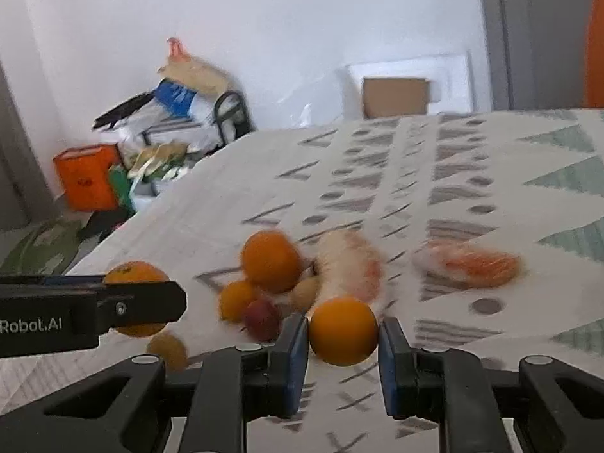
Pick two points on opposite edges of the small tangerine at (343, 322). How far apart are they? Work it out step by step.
Actual span ≈ 1.9 cm
Edge pixels: (343, 296), (343, 366)
Span in the image = 366 - 296 = 70 px
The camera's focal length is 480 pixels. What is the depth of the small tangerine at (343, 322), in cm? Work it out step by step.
Depth = focal length · actual span / span in the image = 480 · 1.9 / 70 = 13.0 cm
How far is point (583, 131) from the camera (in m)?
0.43
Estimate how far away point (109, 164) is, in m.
2.18
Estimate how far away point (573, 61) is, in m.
1.48
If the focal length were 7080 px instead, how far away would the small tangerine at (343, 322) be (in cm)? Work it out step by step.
Depth = focal length · actual span / span in the image = 7080 · 1.9 / 70 = 192.2 cm
